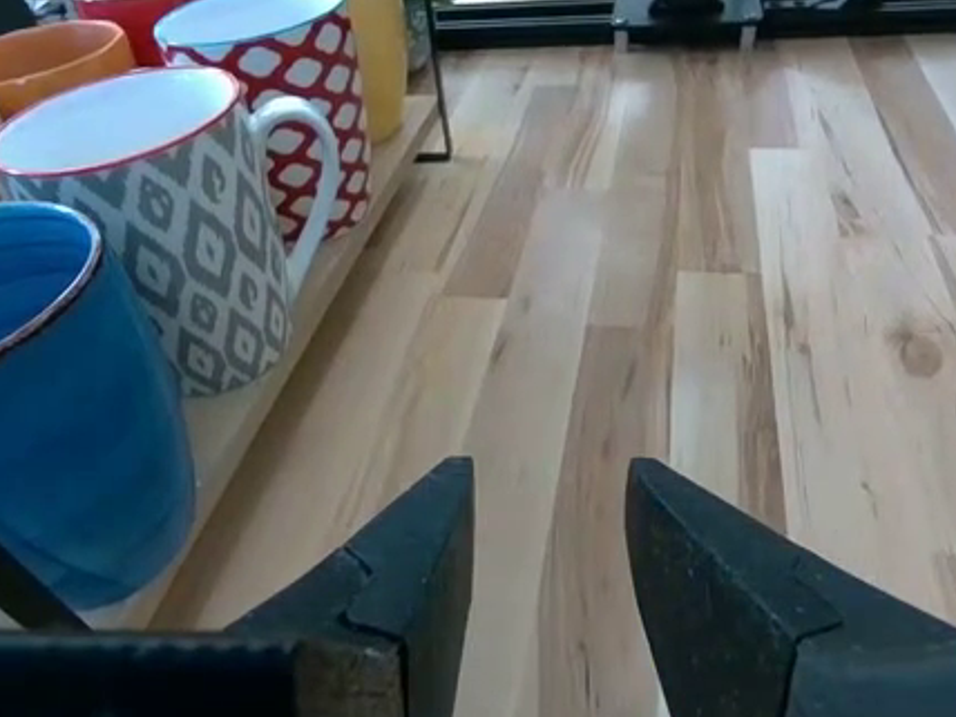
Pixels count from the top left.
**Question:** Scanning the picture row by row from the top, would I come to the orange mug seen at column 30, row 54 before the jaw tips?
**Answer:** yes

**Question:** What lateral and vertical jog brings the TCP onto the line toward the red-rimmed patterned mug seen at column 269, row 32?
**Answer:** left by 10.2 cm; up by 8.3 cm

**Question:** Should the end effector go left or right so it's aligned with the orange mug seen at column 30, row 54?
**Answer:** left

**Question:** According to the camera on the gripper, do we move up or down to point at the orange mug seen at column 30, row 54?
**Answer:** up

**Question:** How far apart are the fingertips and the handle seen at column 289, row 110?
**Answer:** 20.9 cm

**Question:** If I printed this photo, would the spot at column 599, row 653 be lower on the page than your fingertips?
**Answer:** yes

